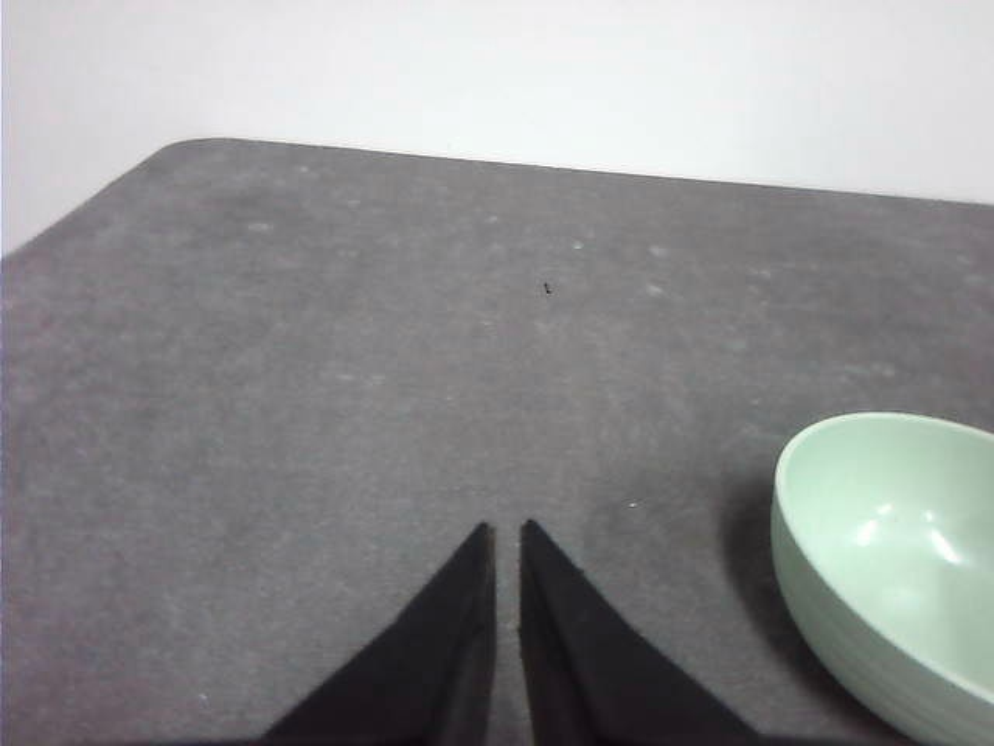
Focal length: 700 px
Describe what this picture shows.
A pale green bowl sits at the right edge of a mostly empty dark grey surface, with a pale background behind it and dark gripper fingers at the bottom.

How far must the end effector move forward until its tips are level with the green bowl at <893, 568>? Reply in plain English.
Still 12.7 cm.

The green bowl at <893, 568> - up or down from the tool axis in the wrist image? Reply in plain English.
Move the hand down.

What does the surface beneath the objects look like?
A dark grey, mottled surface

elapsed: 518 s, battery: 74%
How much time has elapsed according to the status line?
518 seconds

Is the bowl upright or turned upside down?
The bowl is upright, with its open side facing up.

